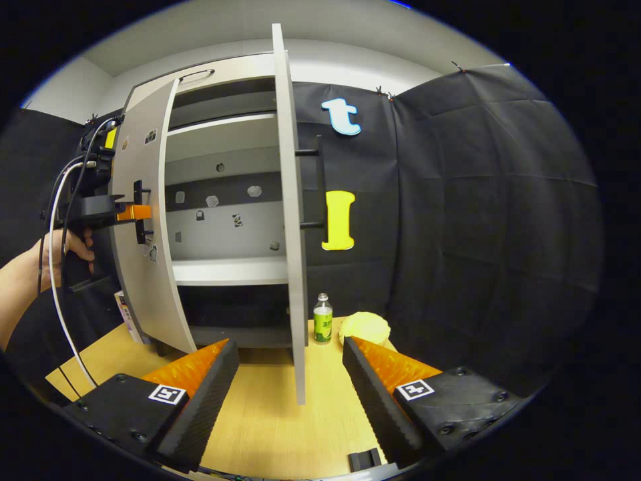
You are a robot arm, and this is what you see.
> Find which of the green-labelled bottle at (321, 318) and pixel (450, 296) lies farther from the camera.
pixel (450, 296)
> Find which of pixel (170, 176) and pixel (405, 216) lies farther from the camera.
pixel (405, 216)
> Find which of pixel (307, 115) and pixel (175, 172) lies farther from the camera.
pixel (307, 115)
> How far is the green-labelled bottle at (321, 318) from pixel (201, 257)? (in cm) Just the number.
51.6
> So how far away from us is pixel (236, 216) in this picture? (in cm) Just the number.
73.6
